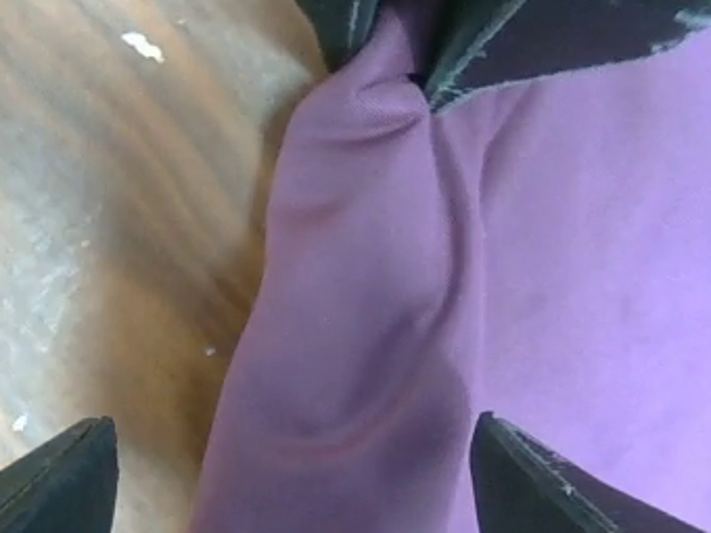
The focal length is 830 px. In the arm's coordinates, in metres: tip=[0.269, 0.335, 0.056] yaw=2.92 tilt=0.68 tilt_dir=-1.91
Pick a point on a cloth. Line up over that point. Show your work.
Cloth: at (647, 260)
Spot straight below the gripper: (281, 397)
Offset right in the image ≈ 0.086 m
Offset up in the image ≈ 0.027 m
Image right, in the arm's axes = (cos(yaw), sin(yaw)) = (cos(2.92), sin(2.92)) = (-0.976, 0.220)
Image up, in the arm's axes = (-sin(yaw), cos(yaw)) = (-0.220, -0.976)
Move = offset right × image right + offset up × image up = 0.086 × (-0.976, 0.220) + 0.027 × (-0.220, -0.976) = (-0.090, -0.007) m
New position = tip + move = (0.269, 0.335) + (-0.090, -0.007) = (0.179, 0.328) m
Distance to move = √((-0.090)² + (-0.007)²) = 0.090 m
Lined up before moving (within 0.02 m)? 0.090 ≥ 0.02, so no
